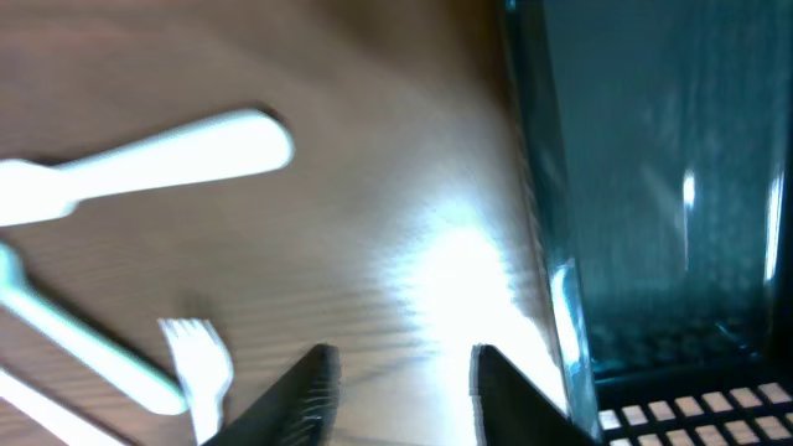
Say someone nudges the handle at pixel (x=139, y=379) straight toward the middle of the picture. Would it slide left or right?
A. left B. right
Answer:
B
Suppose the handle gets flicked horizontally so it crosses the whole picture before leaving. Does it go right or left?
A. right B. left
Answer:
A
